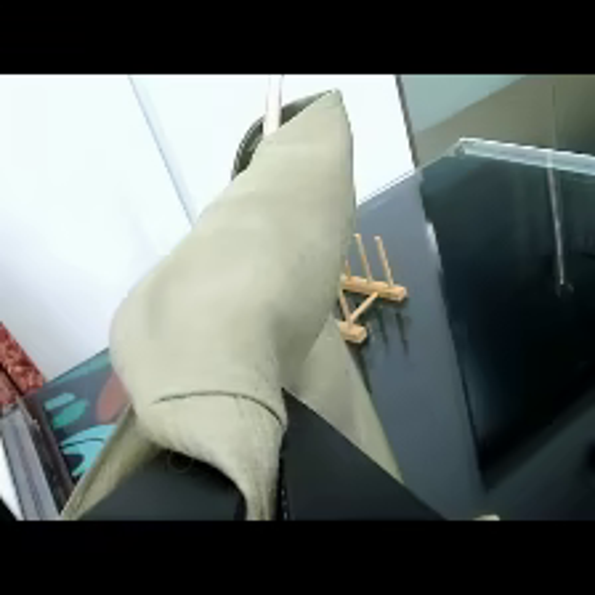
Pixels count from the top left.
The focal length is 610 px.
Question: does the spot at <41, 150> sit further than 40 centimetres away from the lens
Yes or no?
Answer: yes

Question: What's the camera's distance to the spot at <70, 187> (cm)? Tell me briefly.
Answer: 68.8 centimetres or so.

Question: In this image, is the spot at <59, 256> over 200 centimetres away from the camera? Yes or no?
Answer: no

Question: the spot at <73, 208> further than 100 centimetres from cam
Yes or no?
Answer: no

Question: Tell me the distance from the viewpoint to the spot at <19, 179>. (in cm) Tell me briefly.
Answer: Roughly 66.2 centimetres from the viewpoint.

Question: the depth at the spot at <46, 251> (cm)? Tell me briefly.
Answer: The depth is 70.5 centimetres.

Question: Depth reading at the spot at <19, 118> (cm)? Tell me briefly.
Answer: 63.9 centimetres, roughly.

